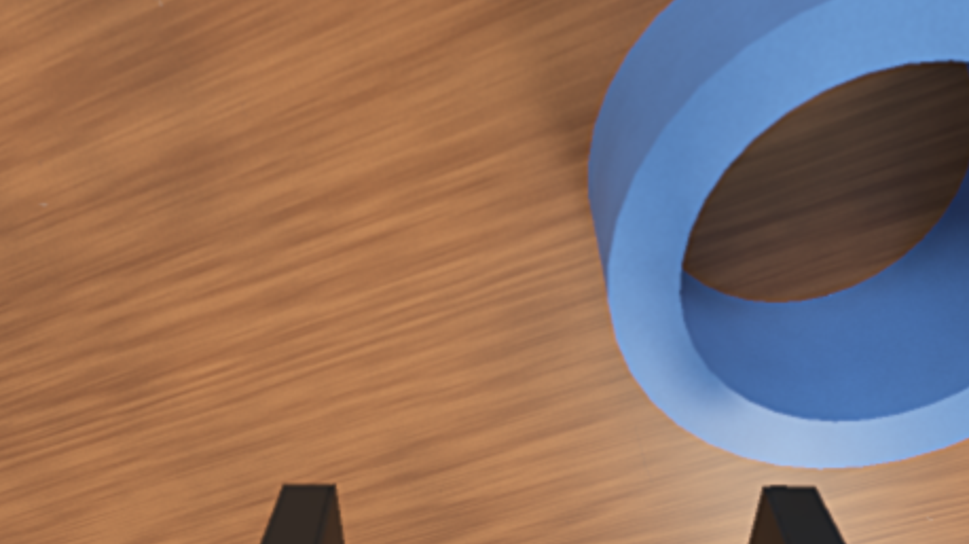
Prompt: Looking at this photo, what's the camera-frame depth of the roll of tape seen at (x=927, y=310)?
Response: Looks like 18.7 centimeters.

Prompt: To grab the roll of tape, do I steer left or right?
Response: Right, as far as I can tell.

